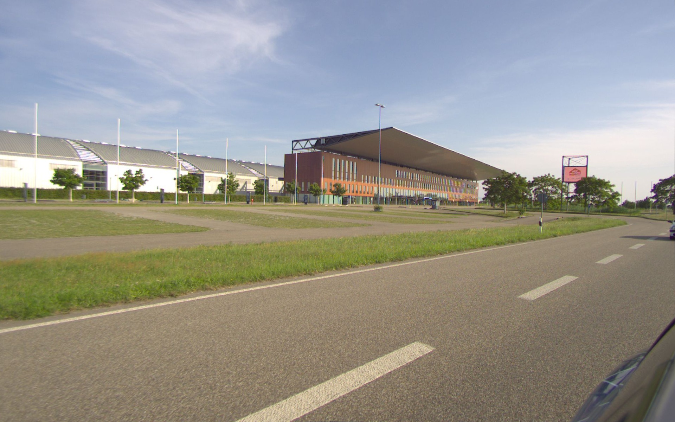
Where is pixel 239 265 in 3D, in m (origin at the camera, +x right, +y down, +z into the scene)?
(-2.27, 1.36, 8.42)

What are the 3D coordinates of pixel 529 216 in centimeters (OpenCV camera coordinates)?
(3261, 147, 5799)

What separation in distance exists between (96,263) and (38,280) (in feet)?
5.13

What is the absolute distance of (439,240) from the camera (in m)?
14.6

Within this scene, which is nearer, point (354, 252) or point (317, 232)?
point (354, 252)

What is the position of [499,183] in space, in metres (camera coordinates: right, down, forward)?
(34.26, -4.66, 71.79)

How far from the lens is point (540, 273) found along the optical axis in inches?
316

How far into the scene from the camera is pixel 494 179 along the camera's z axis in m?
73.2

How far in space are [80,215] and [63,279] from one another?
29228 millimetres

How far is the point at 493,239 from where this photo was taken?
14.8 meters

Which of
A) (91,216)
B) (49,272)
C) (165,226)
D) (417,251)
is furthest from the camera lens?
(91,216)

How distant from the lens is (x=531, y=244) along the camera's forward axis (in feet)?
47.2

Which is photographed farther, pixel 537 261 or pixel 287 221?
pixel 287 221

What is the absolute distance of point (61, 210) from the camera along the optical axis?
34640mm

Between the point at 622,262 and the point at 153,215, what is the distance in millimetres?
34941

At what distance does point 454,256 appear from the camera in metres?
10.8

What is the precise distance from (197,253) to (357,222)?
2655 centimetres

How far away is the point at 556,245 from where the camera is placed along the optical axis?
14151 mm

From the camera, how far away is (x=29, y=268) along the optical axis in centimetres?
772

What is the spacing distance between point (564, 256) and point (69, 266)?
530 inches

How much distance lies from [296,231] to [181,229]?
757 cm

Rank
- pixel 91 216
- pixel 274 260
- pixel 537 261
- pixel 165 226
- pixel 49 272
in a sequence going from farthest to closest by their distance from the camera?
pixel 91 216 → pixel 165 226 → pixel 537 261 → pixel 274 260 → pixel 49 272

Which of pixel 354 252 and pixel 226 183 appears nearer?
pixel 354 252
